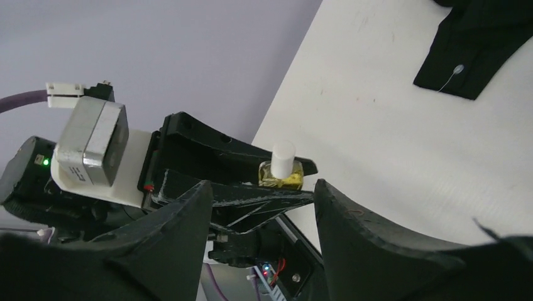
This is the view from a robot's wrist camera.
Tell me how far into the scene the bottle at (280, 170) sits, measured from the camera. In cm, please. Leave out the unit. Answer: 19.6
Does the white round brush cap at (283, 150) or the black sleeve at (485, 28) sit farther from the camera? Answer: black sleeve
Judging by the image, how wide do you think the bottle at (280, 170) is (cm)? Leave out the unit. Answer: 3.2
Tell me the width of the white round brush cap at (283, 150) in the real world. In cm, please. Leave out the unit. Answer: 1.5
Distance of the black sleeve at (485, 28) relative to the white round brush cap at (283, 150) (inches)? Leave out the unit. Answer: 13.4
